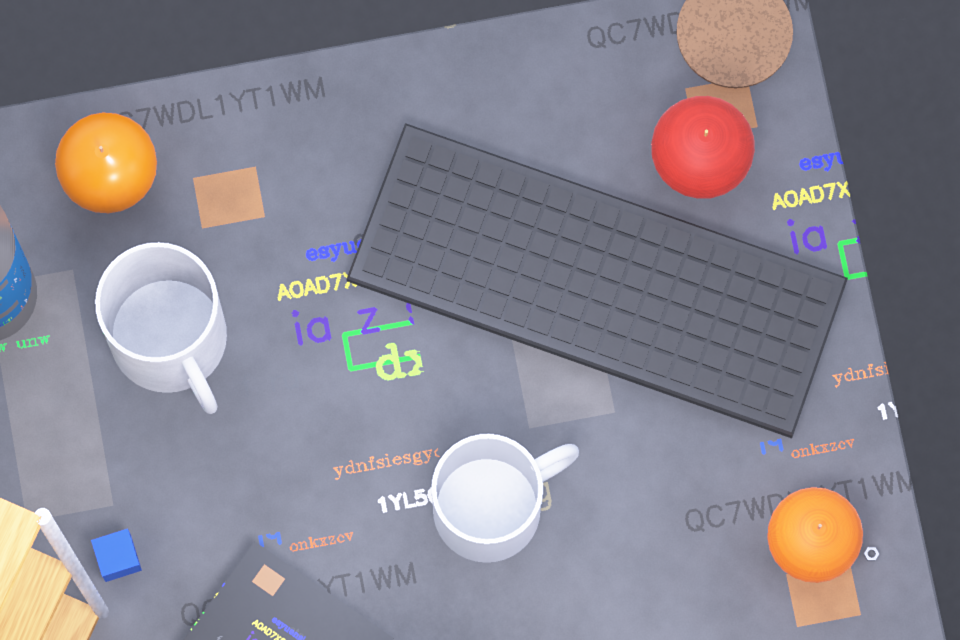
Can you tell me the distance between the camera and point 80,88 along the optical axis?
3.795 metres

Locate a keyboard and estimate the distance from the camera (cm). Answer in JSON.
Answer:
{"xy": [598, 280], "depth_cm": 300.1}

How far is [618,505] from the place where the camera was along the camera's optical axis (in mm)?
2981

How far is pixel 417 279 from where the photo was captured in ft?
9.845

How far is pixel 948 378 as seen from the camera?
12.260 feet

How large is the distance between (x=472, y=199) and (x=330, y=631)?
34.8 centimetres

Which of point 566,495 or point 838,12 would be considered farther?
point 838,12

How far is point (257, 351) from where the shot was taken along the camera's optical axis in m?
3.006

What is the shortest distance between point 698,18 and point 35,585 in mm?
707

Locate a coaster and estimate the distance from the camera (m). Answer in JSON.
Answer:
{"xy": [734, 39], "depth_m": 3.056}

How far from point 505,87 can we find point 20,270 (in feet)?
1.347

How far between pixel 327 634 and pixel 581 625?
191 mm

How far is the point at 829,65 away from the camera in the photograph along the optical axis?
380.3 cm

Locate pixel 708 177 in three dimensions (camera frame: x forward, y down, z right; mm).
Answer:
(2974, -107, 172)

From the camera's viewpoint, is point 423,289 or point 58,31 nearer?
point 423,289

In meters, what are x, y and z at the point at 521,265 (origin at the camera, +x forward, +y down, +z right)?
(3.007, -0.041, 0.031)

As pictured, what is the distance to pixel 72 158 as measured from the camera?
2971 millimetres

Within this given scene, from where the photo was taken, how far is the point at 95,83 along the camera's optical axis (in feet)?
12.455

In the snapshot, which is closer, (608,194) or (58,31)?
(608,194)
